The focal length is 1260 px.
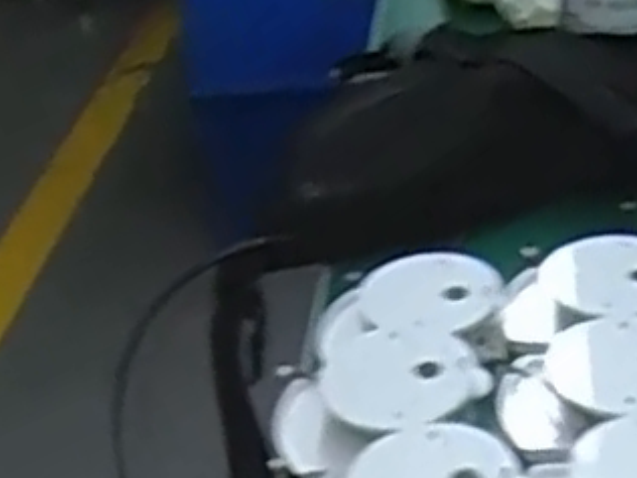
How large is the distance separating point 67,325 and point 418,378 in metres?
1.388

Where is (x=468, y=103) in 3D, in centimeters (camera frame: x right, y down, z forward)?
(7.9, -7.1, 65.6)

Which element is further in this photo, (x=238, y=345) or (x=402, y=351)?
(x=238, y=345)

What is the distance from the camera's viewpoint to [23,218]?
223.6cm

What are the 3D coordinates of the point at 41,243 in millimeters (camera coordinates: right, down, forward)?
(-487, 5, 2303)

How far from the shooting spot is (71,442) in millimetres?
1768

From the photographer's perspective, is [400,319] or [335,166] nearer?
[400,319]

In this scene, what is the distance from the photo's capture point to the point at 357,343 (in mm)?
547

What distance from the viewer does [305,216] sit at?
660mm

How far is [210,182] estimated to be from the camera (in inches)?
73.34

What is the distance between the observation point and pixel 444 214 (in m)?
0.667

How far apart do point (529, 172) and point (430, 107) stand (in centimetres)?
6.3

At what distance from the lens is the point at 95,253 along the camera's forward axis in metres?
1.964

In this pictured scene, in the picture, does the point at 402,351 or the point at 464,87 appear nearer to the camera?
the point at 402,351

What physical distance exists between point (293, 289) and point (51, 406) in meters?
1.178

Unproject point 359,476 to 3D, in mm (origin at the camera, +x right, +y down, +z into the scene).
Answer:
(16, 89, 483)

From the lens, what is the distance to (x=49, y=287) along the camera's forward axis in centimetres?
192.8

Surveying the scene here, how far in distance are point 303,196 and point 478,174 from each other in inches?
3.63

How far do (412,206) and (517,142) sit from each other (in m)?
0.065

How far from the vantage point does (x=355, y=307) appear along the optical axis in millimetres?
576

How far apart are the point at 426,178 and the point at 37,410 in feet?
4.011
